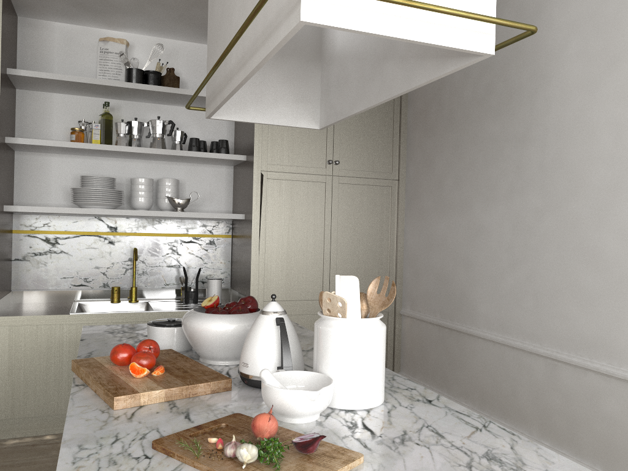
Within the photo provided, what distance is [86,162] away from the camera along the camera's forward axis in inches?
135

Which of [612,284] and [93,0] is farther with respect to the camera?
[93,0]

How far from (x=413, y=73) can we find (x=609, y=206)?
1305 mm

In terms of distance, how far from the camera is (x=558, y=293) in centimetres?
241

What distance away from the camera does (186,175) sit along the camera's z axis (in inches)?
144

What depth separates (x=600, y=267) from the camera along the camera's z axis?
2213mm

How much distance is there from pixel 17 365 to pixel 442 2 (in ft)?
9.12

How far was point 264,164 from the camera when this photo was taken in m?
3.31

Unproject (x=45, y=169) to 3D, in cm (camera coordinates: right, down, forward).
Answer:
(-165, -40, 334)

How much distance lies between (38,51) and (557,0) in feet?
9.53

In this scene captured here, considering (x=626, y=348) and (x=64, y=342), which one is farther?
(x=64, y=342)

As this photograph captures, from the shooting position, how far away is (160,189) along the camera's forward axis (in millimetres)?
3452

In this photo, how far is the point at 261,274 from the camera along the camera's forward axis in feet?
10.9

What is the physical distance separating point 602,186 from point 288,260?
5.94ft

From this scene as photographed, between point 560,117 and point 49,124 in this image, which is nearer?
point 560,117

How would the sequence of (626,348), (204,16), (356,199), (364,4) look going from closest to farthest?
(364,4) < (626,348) < (204,16) < (356,199)

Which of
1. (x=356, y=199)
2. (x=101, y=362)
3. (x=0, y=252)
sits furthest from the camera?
(x=356, y=199)

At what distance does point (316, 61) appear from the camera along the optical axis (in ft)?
6.15

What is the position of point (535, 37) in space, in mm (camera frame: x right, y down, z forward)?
(1049, -936, 2573)

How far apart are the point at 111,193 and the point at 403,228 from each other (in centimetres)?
185

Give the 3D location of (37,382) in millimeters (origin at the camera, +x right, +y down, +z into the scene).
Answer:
(-1461, 775, 2870)

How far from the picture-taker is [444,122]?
10.6 ft

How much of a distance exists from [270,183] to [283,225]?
27 cm
